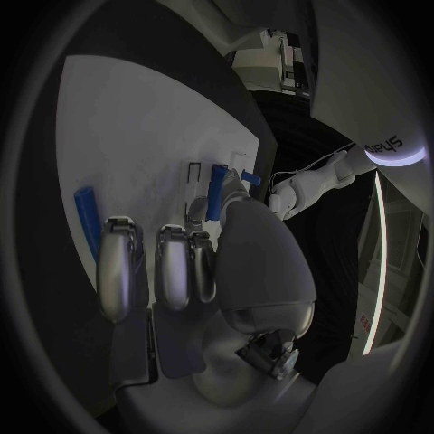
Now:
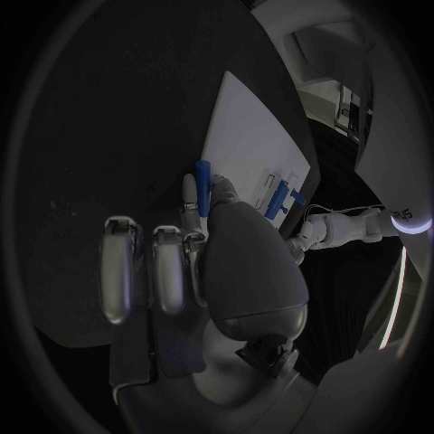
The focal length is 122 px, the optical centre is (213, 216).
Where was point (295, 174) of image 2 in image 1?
[239, 152]
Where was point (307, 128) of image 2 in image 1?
[243, 94]
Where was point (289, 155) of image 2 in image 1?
[224, 133]
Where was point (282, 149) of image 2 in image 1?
[208, 128]
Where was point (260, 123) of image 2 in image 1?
[153, 105]
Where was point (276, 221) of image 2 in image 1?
hidden
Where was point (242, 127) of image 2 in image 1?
[120, 126]
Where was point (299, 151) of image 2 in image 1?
[238, 124]
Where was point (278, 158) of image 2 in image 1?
[206, 141]
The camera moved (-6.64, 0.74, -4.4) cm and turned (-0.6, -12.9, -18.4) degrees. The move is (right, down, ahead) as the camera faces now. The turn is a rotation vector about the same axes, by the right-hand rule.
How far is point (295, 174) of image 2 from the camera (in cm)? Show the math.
Same point in image 1: (239, 152)
Lens distortion: too large to triangulate
Depth: about 26.3 cm
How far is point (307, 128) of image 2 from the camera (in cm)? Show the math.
Same point in image 1: (243, 94)
Lens distortion: too large to triangulate
Depth: about 20.7 cm
